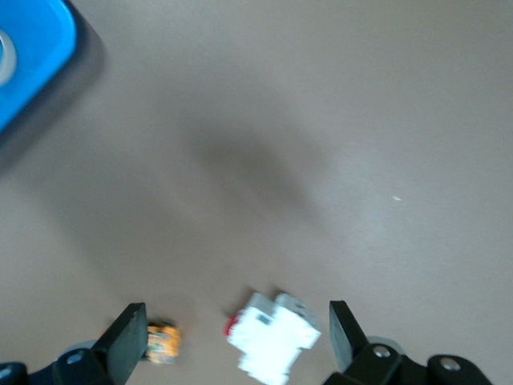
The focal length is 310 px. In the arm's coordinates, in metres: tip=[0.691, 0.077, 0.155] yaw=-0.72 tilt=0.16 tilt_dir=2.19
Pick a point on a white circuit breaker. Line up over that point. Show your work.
White circuit breaker: pixel (271, 332)
Spot straight below the gripper: (270, 239)
Gap right in the picture ≈ 0.005 m
Gap up in the picture ≈ -0.081 m
Picture right, in the arm's axes = (cos(yaw), sin(yaw)) = (cos(-0.72), sin(-0.72)) = (0.752, -0.659)
Picture up, in the arm's axes = (-sin(yaw), cos(yaw)) = (0.659, 0.752)
Move = gap right · picture right + gap up · picture up = 0.005 · (0.752, -0.659) + (-0.081) · (0.659, 0.752) = (-0.050, -0.064) m
New position = tip + move = (0.691, 0.077) + (-0.050, -0.064) = (0.641, 0.013) m
Length of the move = √((-0.050)² + (-0.064)²) = 0.081 m
Already lined up (within 0.02 m)? 0.081 ≥ 0.02, so no
